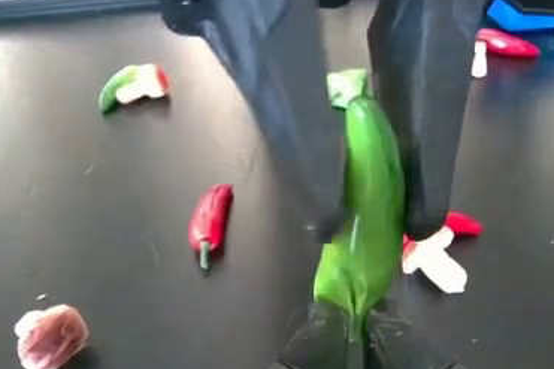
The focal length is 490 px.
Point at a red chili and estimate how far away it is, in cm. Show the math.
Pixel: (209, 217)
Opposite edges: (191, 221), (226, 228)
Apparent size = √((226 − 191)² + (228 − 221)²) = 36 px
Actual size ≈ 1.9 cm
Depth = focal length × actual size / apparent size = 490 × 1.9 / 36 = 25.9 cm
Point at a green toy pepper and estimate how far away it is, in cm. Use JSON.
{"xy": [371, 178], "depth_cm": 9.7}
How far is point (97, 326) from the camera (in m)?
0.22
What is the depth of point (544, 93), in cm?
36.2
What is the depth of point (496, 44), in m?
0.40
